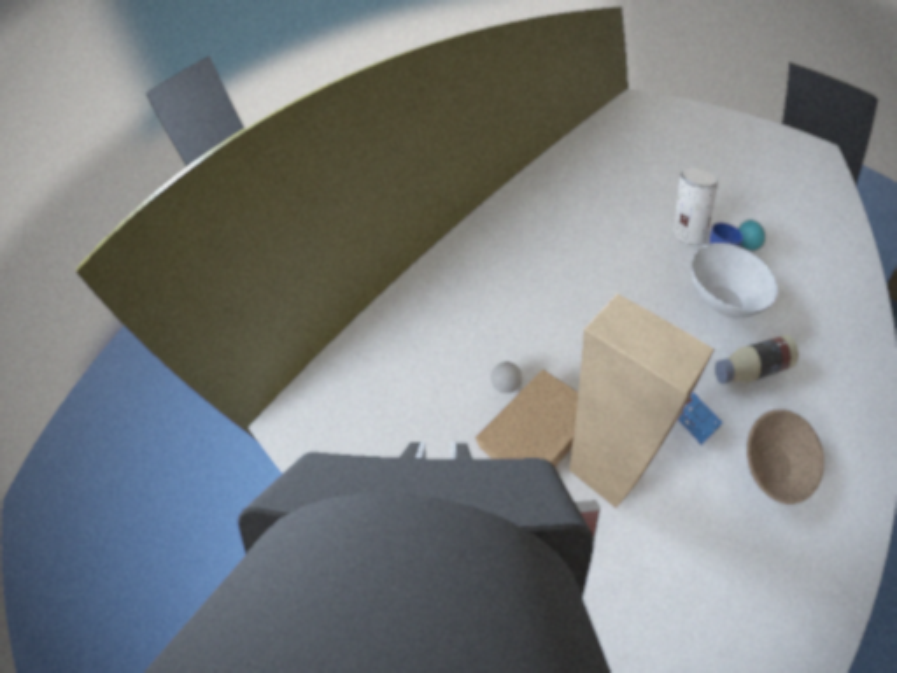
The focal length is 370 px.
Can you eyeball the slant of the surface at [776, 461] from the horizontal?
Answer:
approx. 0 deg
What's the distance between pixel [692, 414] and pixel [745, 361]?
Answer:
approx. 3.9 inches
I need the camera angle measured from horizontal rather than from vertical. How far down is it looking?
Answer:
approx. 48 deg
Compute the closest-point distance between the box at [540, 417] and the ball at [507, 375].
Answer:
approx. 0.5 inches
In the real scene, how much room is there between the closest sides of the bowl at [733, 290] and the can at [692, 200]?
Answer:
approx. 2.5 inches
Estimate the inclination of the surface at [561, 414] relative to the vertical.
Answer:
approx. 90 deg
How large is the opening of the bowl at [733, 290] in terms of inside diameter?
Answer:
approx. 5.4 inches
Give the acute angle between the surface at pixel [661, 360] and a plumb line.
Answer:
approx. 90 deg
